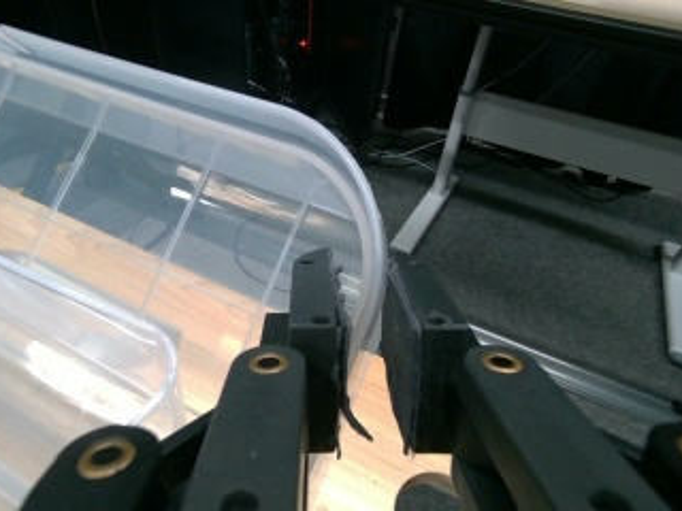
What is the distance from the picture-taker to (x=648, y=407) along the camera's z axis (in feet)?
3.59

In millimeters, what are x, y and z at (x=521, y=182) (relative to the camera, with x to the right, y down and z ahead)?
(666, -273, 1744)

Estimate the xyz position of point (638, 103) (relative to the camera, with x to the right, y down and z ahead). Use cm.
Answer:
(93.7, -48.1, 149.3)

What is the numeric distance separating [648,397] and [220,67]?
141.4cm

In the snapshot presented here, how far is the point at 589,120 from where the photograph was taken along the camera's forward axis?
1308 millimetres

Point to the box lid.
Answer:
(190, 192)

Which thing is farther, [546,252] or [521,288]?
[546,252]

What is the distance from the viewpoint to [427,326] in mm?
77

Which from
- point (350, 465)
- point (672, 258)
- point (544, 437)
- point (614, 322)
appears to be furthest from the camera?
point (672, 258)

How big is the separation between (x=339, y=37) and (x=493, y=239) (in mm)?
878

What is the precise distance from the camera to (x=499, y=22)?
78.0 cm

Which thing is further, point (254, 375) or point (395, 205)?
point (395, 205)

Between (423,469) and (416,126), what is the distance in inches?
69.39

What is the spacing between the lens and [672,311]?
1279 mm

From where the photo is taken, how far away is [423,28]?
1.64 meters

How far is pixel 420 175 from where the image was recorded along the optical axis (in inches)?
67.57

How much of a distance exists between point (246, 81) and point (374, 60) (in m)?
0.43

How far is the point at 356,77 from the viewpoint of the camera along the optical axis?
160.9 centimetres
